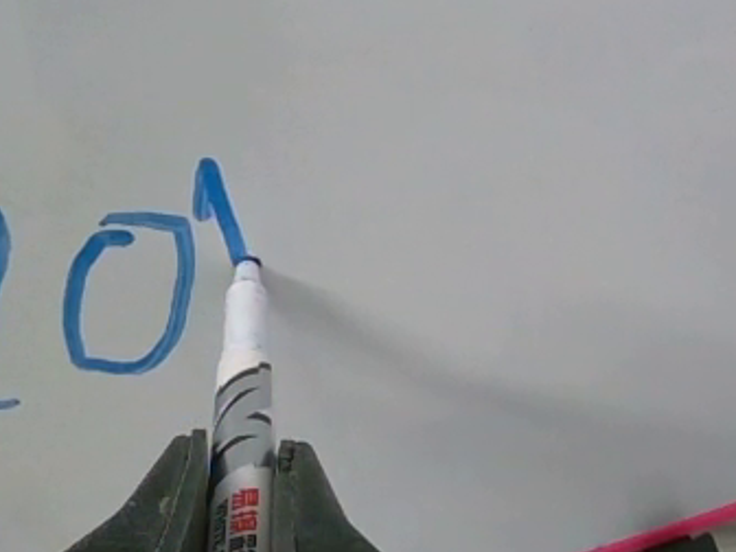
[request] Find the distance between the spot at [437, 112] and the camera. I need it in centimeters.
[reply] 17.5 centimeters.
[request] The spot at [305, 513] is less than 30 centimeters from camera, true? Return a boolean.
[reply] True
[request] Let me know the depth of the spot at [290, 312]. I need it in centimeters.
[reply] 19.5 centimeters.
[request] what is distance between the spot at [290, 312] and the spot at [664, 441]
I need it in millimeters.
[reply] 105 millimeters.
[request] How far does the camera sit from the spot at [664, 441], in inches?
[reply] 9.4 inches.
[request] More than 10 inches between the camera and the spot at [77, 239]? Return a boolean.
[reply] False
